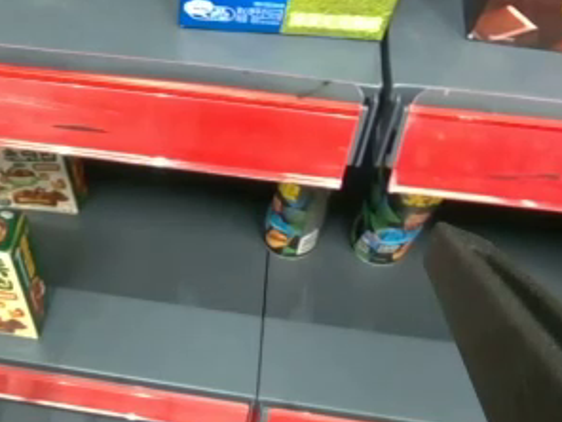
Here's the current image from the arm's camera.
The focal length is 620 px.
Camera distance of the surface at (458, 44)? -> approximately 287mm
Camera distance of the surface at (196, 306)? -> approximately 638mm
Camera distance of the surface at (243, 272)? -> approximately 670mm
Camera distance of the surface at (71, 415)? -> approximately 900mm
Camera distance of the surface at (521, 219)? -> approximately 762mm
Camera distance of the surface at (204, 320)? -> approximately 629mm
